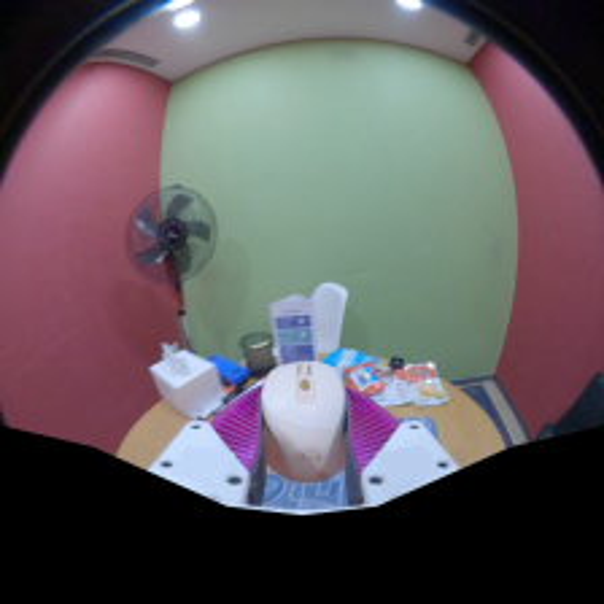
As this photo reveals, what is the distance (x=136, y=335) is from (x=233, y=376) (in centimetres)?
106.2

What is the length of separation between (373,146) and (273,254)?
846 mm

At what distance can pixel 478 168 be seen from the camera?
93.3 centimetres

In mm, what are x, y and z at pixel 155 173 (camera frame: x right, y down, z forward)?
(-1024, -884, 1212)

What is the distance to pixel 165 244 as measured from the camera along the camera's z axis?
2.801ft

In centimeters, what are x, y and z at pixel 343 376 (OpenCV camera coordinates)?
(10.5, 19.1, 57.5)

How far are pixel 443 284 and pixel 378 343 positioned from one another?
0.542 meters

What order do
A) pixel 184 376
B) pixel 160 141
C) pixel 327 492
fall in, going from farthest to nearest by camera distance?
pixel 160 141 → pixel 184 376 → pixel 327 492

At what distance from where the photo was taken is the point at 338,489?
0.276m

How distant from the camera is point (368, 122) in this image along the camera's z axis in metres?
0.992

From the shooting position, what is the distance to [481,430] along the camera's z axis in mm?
311

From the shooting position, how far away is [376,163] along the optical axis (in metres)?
1.071

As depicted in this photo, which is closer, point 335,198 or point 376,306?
point 335,198

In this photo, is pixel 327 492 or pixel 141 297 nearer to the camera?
pixel 327 492

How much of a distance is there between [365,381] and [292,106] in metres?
1.429

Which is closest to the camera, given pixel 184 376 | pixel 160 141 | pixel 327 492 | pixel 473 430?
pixel 327 492

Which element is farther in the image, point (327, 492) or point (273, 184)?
point (273, 184)

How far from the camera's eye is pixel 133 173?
3.341 ft

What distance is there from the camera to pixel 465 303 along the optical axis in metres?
1.219

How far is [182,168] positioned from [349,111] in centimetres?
110.7

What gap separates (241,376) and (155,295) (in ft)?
3.860

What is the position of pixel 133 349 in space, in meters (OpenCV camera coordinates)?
(-1.036, 0.294, 1.148)

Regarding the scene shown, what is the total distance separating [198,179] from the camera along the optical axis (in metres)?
1.242
